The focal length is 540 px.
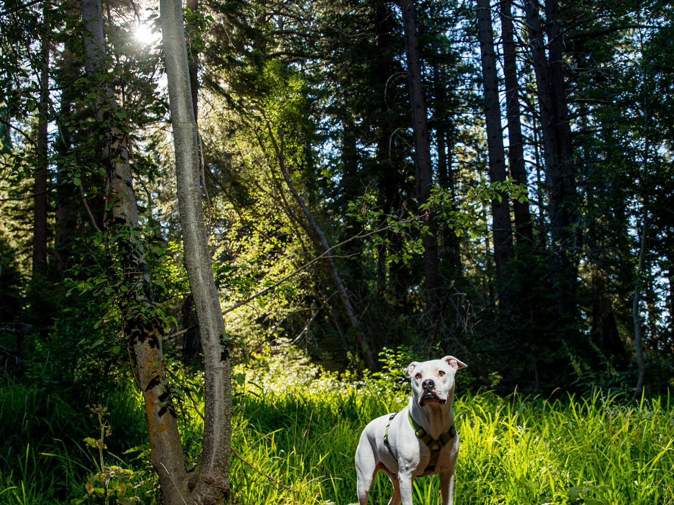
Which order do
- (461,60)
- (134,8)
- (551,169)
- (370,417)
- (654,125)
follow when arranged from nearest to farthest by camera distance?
1. (134,8)
2. (370,417)
3. (654,125)
4. (551,169)
5. (461,60)

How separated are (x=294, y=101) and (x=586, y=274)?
10.7 meters

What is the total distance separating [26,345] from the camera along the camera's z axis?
8.88 m

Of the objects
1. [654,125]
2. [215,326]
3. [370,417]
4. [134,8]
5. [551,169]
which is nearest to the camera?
[215,326]

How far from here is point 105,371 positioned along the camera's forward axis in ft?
19.2

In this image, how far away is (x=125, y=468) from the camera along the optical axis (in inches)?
197

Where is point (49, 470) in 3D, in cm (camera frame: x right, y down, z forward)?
(-281, 213, 510)

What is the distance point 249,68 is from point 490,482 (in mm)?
10957

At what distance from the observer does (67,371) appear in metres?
6.10

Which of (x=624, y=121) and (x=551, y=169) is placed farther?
(x=551, y=169)

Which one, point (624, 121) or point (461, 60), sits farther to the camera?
point (461, 60)

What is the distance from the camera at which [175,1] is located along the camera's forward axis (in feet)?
14.5

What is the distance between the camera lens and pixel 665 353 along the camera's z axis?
52.2 feet

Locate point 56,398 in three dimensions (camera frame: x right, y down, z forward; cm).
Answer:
(-311, 162, 581)

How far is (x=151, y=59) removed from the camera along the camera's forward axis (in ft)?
16.2

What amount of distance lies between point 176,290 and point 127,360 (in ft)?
9.26

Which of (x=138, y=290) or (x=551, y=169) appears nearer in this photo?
(x=138, y=290)

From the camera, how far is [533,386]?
11.7 metres

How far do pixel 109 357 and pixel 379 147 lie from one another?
516 inches

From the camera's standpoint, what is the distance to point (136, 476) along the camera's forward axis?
4.59 metres

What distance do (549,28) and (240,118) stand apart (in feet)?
33.1

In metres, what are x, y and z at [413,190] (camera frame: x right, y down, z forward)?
(2.33, -1.90, 16.77)

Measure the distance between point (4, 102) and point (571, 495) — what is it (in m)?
5.86
